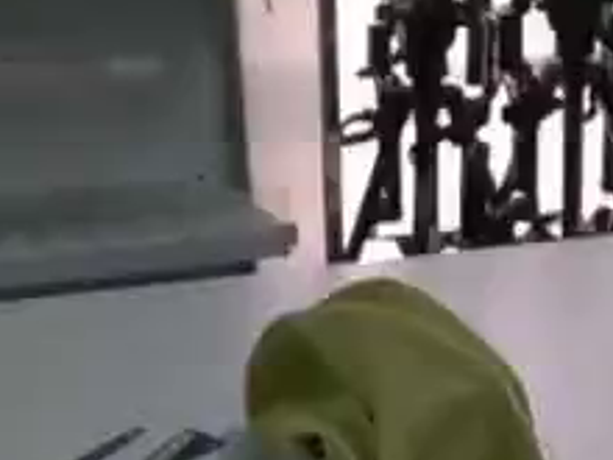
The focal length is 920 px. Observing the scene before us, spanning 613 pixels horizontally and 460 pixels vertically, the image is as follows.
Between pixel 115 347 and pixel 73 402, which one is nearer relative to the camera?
pixel 73 402

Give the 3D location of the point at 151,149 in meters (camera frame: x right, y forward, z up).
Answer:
(-0.237, 1.416, 0.122)

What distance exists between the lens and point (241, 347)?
509mm

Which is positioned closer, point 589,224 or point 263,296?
point 263,296

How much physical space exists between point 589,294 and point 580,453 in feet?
0.784

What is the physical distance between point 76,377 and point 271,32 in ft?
3.510

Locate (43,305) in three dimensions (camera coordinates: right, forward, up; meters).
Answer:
(-0.175, 0.609, -0.050)

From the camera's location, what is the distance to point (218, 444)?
37.4 centimetres

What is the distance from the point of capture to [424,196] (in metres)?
1.282

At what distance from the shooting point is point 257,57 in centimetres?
146.2

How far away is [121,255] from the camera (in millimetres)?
1073

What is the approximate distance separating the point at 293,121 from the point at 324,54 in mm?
501

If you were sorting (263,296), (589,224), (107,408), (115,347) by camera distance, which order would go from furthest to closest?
(589,224)
(263,296)
(115,347)
(107,408)

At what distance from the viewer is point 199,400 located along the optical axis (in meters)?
0.436

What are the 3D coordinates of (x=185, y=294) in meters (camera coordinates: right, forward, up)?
(-0.082, 0.624, -0.044)

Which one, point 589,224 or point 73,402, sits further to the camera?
point 589,224

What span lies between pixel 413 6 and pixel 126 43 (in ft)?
1.411

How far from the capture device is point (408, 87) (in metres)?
1.329

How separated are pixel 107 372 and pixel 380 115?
98.0 cm

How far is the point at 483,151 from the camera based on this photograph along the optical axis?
47.71 inches

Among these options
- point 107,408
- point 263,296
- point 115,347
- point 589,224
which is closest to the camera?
point 107,408

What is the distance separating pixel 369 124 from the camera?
1470mm

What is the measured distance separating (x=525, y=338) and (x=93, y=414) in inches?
9.25
